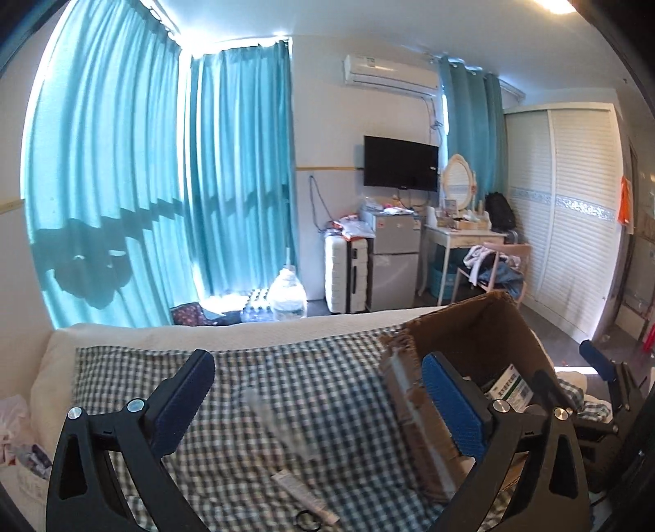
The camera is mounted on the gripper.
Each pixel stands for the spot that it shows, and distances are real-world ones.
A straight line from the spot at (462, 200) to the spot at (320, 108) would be 1.56 meters long.
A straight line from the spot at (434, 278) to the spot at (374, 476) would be 2.12 meters long.
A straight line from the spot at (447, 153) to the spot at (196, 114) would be 2.32 meters long.
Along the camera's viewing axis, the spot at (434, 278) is 2.15 meters out.
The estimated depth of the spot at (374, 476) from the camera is 0.30 meters.
